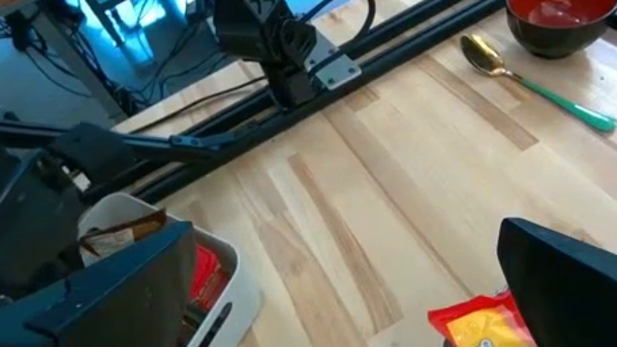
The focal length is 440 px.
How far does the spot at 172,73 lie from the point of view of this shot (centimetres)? 197.8
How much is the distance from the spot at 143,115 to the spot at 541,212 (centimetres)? 54.4
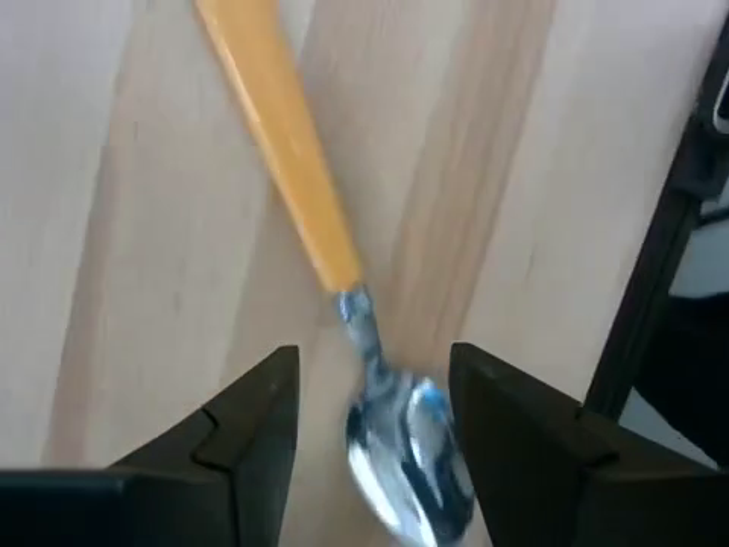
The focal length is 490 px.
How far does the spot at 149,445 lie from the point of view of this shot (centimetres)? 6.2
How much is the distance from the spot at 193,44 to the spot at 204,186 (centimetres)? 3.8
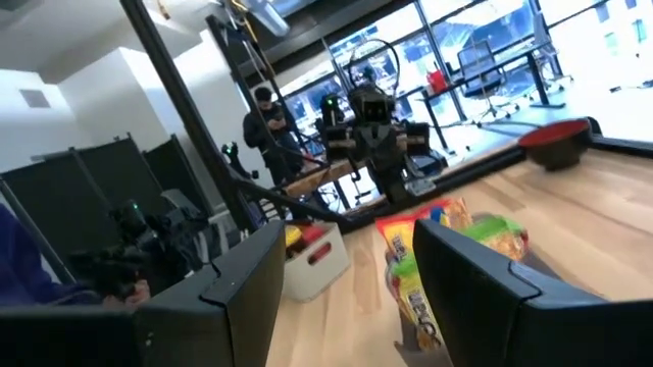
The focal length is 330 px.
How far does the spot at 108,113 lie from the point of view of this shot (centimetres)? 375.9
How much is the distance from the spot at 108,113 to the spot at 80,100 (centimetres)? 40.7
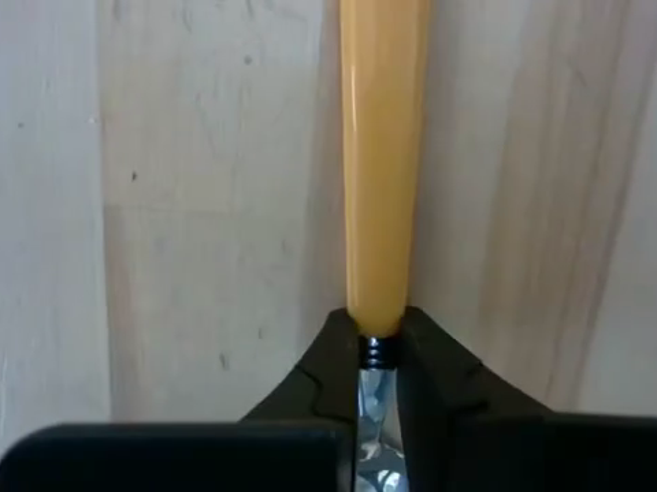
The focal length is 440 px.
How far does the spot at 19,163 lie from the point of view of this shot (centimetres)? 9.4
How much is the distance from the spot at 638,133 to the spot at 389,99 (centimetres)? 6.0
